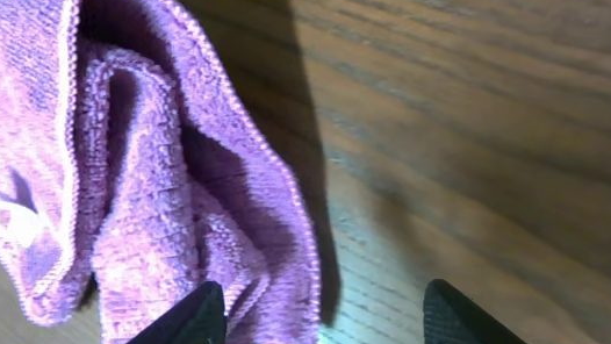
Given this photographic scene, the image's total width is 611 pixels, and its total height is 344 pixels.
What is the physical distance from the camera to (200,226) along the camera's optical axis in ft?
0.462

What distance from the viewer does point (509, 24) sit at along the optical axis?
4.83 inches

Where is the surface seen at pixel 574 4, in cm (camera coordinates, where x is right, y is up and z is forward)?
(8.6, 5.4, 11.6)

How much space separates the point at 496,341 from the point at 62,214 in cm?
15.6

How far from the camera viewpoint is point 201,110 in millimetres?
135

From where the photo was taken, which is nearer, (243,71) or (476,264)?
(476,264)

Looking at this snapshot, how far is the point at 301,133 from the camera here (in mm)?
149

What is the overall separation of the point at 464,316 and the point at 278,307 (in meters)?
0.083

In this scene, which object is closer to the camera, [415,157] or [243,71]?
[415,157]

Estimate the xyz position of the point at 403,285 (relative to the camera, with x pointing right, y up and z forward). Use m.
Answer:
(0.035, -0.041, 0.135)

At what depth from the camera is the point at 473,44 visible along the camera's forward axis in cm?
12.7

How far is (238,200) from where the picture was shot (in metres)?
0.147

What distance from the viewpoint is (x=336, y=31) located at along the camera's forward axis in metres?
0.144

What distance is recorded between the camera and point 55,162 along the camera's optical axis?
0.143 metres

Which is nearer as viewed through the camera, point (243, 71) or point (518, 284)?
point (518, 284)

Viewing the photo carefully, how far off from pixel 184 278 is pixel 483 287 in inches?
4.08

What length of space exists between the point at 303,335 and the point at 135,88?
105 millimetres

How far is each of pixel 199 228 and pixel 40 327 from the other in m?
0.133

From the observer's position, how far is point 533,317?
119mm

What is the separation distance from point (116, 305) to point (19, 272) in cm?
6.0

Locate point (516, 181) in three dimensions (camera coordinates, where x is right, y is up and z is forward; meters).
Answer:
(0.070, -0.003, 0.122)
